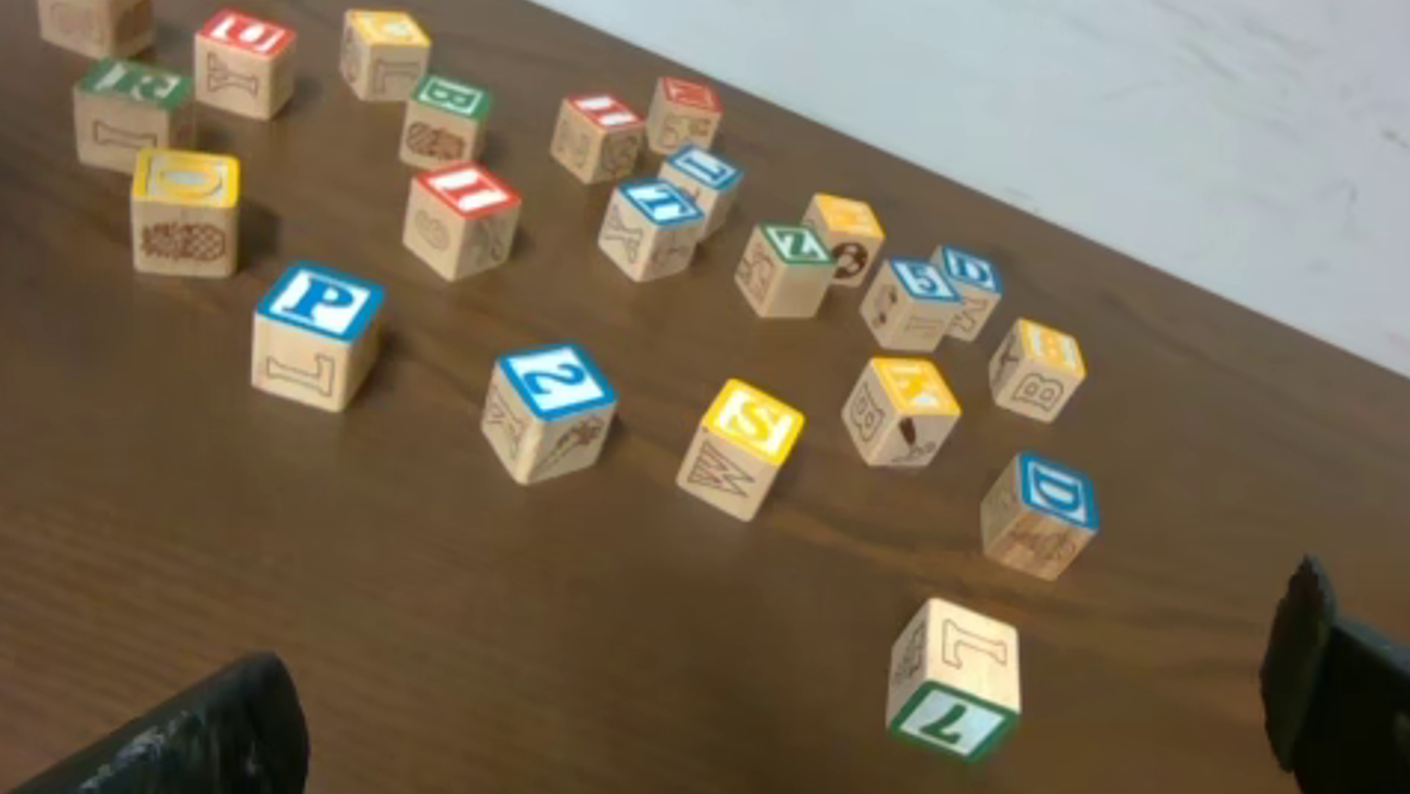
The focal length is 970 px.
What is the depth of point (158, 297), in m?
0.31
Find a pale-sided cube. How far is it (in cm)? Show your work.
Position in the image: (552, 398)
Endpoints: (482, 428), (615, 395)
Apparent size = √((615 − 482)² + (428 − 395)²) = 137 px
True size ≈ 4.5 cm
Distance from the camera = focal length × true size ÷ apparent size = 970 × 4.5 ÷ 137 = 31.9 cm
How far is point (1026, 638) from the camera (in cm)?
33.8
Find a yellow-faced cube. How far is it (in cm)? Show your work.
Position in the image: (750, 428)
Endpoints: (712, 505), (766, 396)
Apparent size = √((766 − 712)² + (505 − 396)²) = 122 px
True size ≈ 4.1 cm
Distance from the camera = focal length × true size ÷ apparent size = 970 × 4.1 ÷ 122 = 32.6 cm
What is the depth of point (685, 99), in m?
0.49
